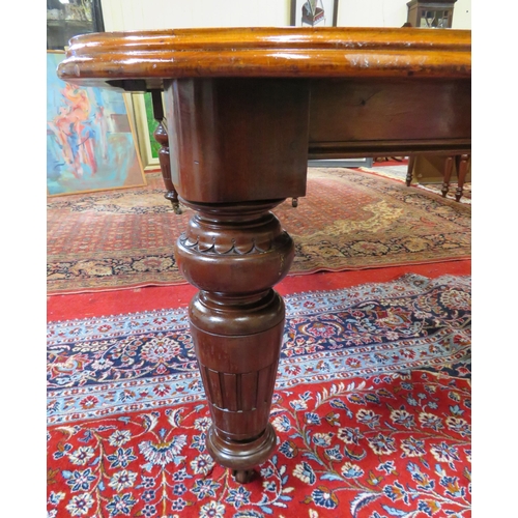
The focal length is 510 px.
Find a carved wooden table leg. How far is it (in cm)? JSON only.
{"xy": [236, 242], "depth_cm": 93.8}
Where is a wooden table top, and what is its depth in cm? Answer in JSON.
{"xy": [263, 55], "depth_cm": 72.4}
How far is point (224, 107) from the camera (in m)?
0.828
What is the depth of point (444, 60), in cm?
74.1
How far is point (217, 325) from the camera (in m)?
1.018
